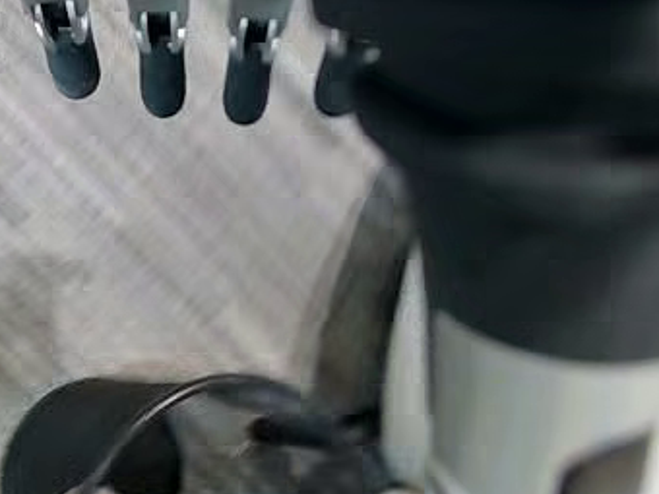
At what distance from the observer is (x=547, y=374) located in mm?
68

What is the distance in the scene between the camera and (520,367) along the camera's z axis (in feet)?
0.225

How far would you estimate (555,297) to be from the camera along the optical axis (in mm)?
63

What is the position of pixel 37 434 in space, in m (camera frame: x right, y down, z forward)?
(-0.233, 0.150, 0.472)

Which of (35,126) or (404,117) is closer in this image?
(404,117)

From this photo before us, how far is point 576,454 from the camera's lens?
0.073 m

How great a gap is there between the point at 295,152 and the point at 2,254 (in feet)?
1.060

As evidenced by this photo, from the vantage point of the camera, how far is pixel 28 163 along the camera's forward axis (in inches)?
20.17

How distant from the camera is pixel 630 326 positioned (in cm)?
6.4

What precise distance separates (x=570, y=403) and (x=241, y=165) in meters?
0.585

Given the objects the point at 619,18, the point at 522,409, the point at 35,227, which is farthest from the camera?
the point at 35,227

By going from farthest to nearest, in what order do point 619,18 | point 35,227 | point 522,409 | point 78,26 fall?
point 35,227 → point 78,26 → point 522,409 → point 619,18

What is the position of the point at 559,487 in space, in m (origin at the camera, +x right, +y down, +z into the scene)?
(0.030, 0.031, 0.088)

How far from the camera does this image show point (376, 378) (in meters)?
0.725

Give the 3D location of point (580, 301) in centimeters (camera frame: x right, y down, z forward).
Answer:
(2.4, 0.5, 6.2)

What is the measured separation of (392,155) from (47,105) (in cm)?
54.3

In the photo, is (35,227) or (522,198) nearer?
(522,198)

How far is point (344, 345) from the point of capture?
0.699m

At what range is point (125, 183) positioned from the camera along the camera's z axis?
0.561m

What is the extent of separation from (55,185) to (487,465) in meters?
0.528

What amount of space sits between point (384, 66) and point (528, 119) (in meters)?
0.016

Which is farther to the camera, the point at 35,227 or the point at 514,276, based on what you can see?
the point at 35,227
